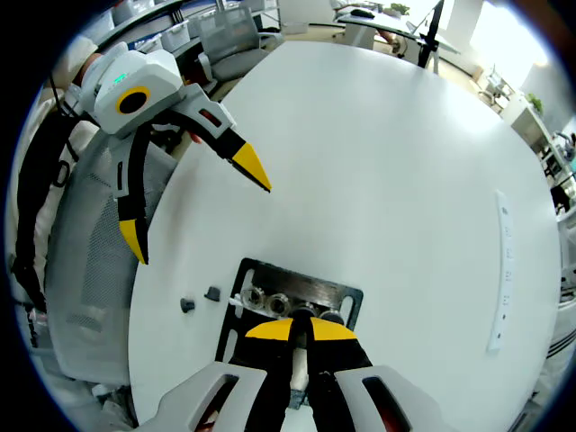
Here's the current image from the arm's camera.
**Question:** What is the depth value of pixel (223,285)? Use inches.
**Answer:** Maybe 8.0 inches.

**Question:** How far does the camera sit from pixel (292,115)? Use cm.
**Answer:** 27.4 centimetres from the camera.

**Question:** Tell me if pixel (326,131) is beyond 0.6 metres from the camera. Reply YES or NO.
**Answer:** NO

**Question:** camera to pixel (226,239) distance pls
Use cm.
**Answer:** Depth: 22.0 centimetres.

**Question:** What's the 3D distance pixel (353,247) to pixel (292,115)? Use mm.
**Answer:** roughly 227 millimetres

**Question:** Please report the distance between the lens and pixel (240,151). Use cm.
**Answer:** That's 15.0 centimetres.

